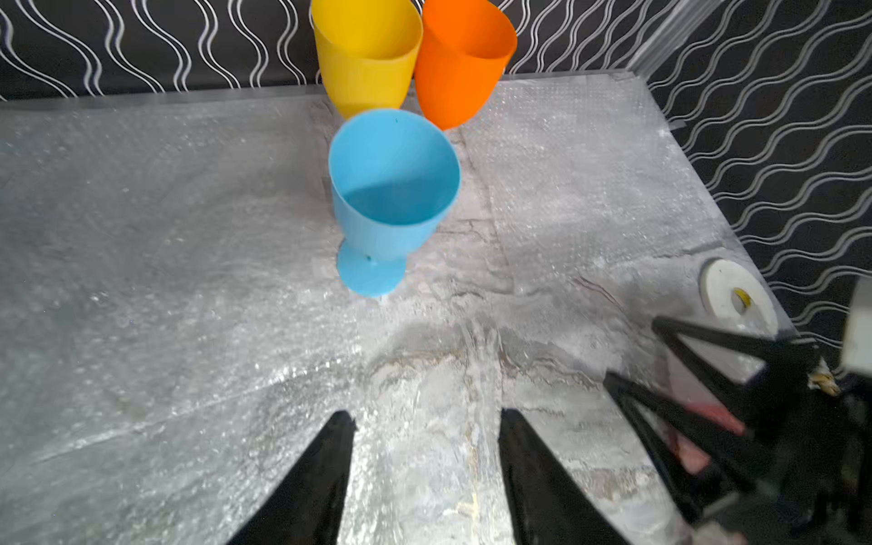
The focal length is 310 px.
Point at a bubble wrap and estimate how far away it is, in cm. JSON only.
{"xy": [601, 197], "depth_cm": 45.8}
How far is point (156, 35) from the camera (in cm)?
31.3
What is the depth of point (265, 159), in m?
0.351
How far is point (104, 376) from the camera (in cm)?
25.1
